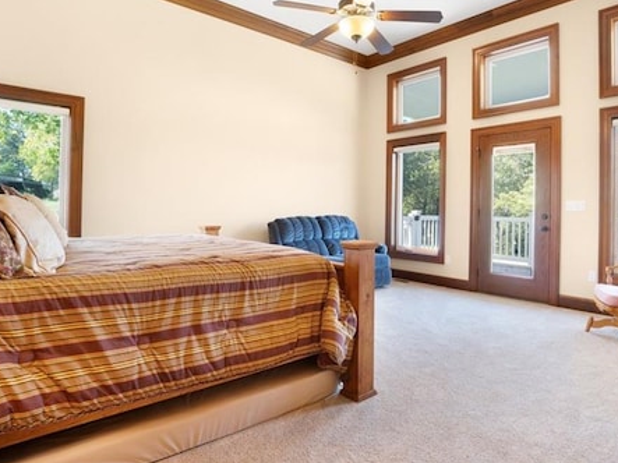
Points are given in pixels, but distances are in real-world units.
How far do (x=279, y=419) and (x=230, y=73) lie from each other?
414cm

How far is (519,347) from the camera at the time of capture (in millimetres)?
3010

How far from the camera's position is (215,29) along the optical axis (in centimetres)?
486

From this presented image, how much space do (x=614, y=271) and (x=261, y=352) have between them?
3594 mm

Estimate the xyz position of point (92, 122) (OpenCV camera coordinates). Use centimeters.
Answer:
(-207, -108, 417)

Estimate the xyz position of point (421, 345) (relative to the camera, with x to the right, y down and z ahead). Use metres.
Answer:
(0.90, 0.89, 3.16)

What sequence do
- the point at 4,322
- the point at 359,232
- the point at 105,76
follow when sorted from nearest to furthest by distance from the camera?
the point at 4,322 → the point at 105,76 → the point at 359,232

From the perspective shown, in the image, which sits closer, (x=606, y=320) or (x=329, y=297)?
(x=329, y=297)

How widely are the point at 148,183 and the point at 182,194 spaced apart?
37 centimetres

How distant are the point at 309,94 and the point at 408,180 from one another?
6.40 feet

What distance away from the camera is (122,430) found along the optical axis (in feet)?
5.88

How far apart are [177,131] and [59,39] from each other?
1.29 m

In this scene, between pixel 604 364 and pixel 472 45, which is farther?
pixel 472 45

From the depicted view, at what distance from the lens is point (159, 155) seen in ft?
15.0

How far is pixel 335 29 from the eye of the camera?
9.90 feet

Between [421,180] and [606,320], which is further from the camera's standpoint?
[421,180]

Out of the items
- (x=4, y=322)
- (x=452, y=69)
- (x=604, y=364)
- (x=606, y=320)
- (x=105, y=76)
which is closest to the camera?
(x=4, y=322)

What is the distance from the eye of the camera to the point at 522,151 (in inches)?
179

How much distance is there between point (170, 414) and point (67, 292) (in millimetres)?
705

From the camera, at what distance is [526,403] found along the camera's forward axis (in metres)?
2.17

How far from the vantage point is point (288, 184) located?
563 centimetres

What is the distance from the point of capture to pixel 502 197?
15.8 feet

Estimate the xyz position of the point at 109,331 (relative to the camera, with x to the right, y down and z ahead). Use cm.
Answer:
(-73, 37, 165)
